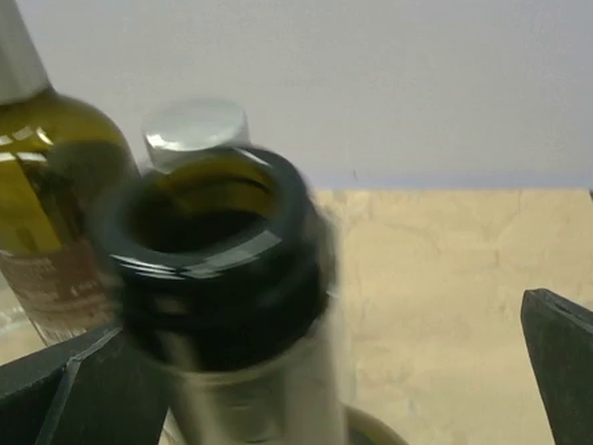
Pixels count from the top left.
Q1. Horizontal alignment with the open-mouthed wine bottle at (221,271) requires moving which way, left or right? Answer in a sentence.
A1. Pretty sure it's left.

